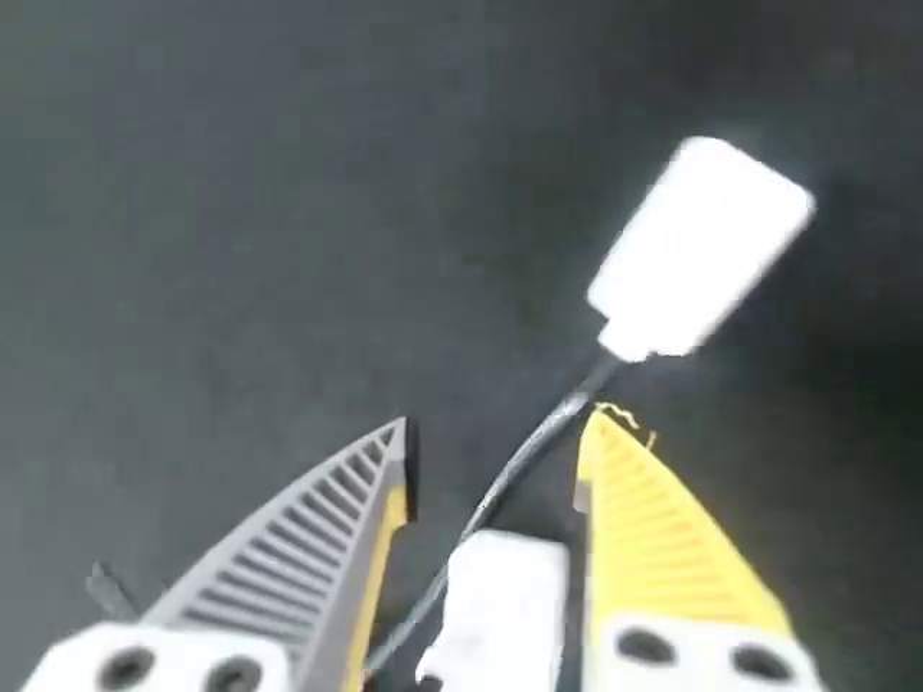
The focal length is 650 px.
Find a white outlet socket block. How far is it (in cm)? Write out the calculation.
Position in the image: (703, 238)
Endpoints: (626, 361), (759, 161)
Size in the image = sqrt((759 - 626)**2 + (361 - 161)**2) = 240 px
Real size ~ 6.5 cm
Distance = focal length * real size / size in the image = 650 * 6.5 / 240 = 17.6 cm
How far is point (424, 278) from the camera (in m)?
0.23
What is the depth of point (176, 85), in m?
0.29
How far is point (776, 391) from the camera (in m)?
0.18
